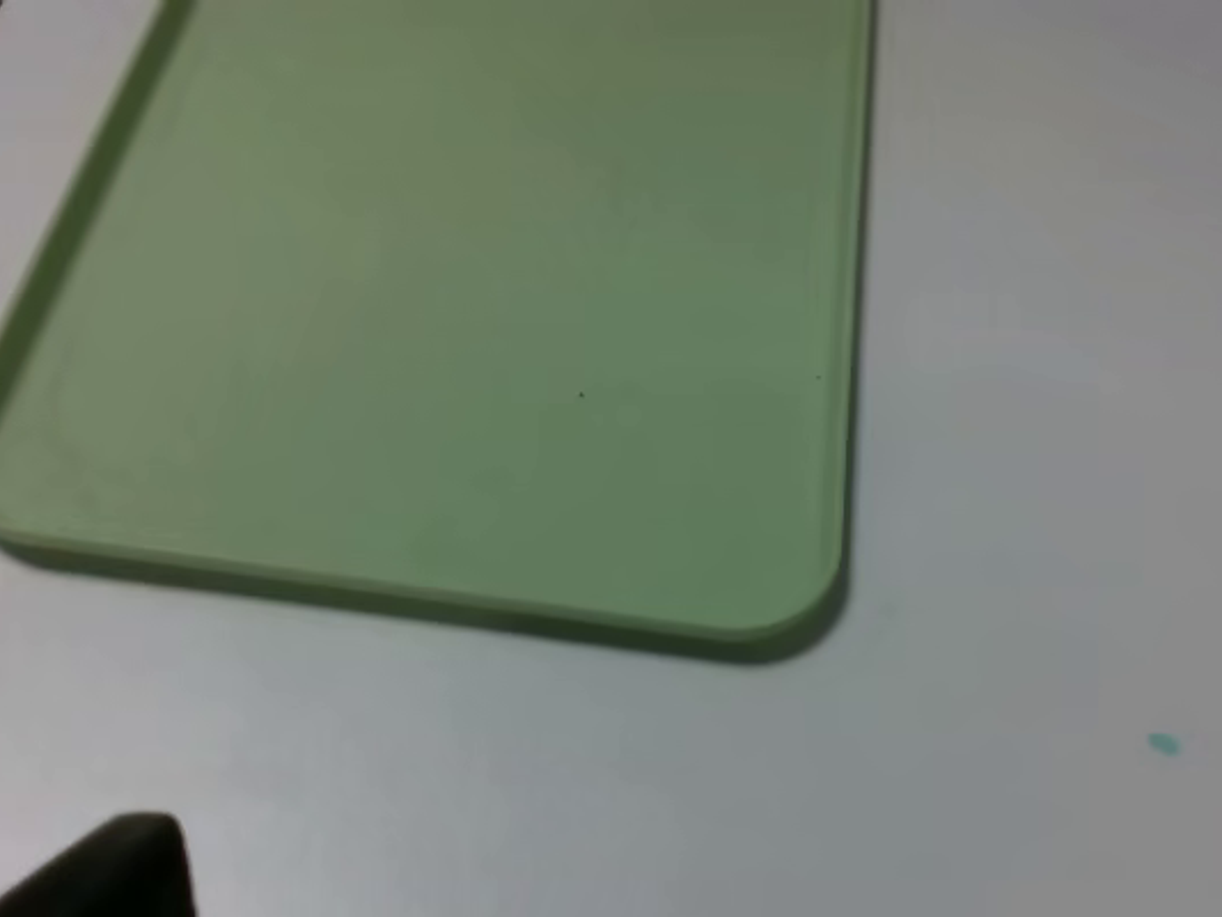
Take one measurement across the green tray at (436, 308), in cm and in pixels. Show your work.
Physical span ≈ 26.4 cm
Edges: (26, 282), (853, 325)
Apparent span = √((853 − 26)² + (325 − 282)²) = 828 px
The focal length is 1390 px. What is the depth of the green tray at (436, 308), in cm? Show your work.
Distance = focal length × physical span / apparent span = 1390 × 26.4 / 828 = 44.3 cm
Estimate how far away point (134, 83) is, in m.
0.495
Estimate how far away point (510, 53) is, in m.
0.521
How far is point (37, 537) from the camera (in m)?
0.390
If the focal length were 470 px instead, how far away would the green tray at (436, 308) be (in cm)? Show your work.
Distance = focal length × physical span / apparent span = 470 × 26.4 / 828 = 15.0 cm
